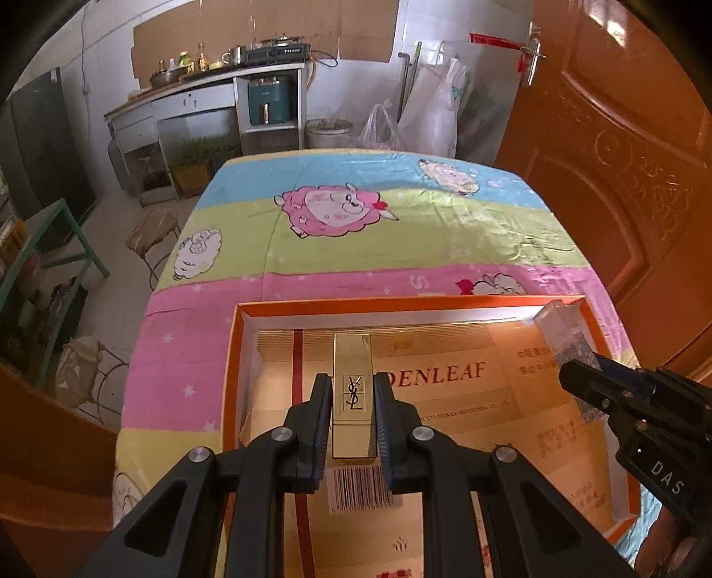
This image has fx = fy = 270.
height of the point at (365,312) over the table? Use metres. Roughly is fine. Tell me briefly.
Measured up from the table, the point at (365,312) is at 0.02 m.

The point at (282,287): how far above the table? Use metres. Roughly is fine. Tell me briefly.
Measured up from the table, the point at (282,287) is at 0.00 m.

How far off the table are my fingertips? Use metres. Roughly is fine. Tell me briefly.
The tool tip's height over the table is 0.04 m.

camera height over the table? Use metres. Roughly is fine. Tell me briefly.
The camera is 0.17 m above the table.

